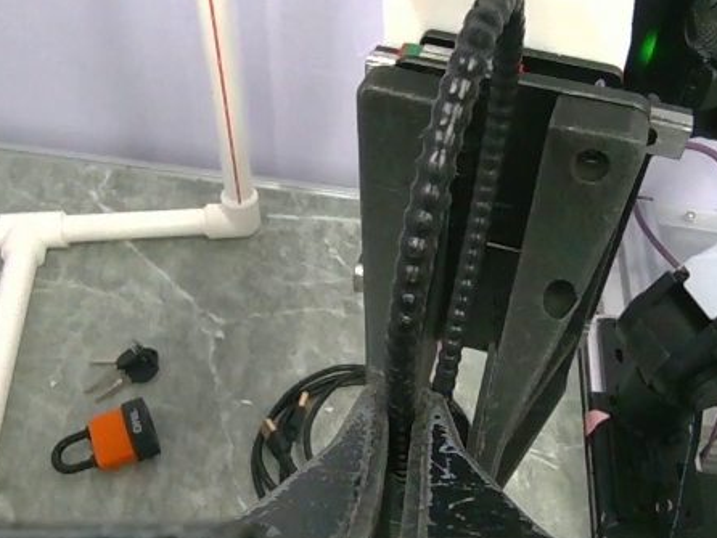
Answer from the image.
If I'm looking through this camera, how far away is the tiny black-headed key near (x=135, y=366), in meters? Roughly 0.560m
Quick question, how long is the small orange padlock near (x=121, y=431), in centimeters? Roughly 7.7cm
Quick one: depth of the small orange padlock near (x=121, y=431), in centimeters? Roughly 51.0cm
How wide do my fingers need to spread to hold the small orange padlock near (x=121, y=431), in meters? Roughly 0.041m
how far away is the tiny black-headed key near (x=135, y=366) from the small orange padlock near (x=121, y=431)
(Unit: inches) Roughly 2.7in
